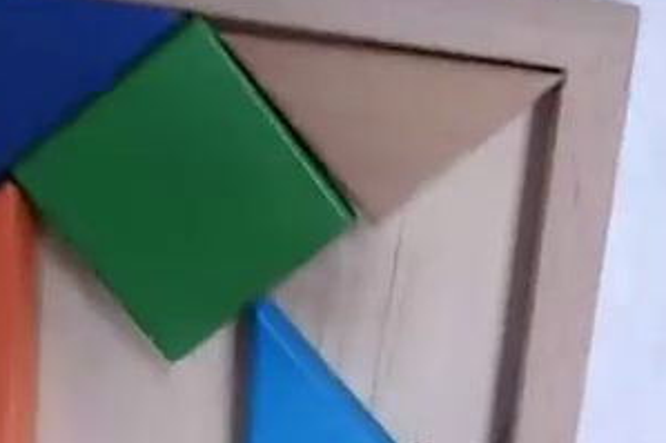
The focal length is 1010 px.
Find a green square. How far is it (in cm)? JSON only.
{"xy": [183, 185], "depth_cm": 14.4}
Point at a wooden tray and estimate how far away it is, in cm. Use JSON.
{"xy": [593, 252], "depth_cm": 15.1}
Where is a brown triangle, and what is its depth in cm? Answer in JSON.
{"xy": [393, 119], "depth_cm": 14.5}
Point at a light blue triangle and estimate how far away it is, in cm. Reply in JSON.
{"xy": [304, 419], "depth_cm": 15.9}
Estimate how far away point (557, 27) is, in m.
0.144
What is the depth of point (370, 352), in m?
0.158
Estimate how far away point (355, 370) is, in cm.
15.9
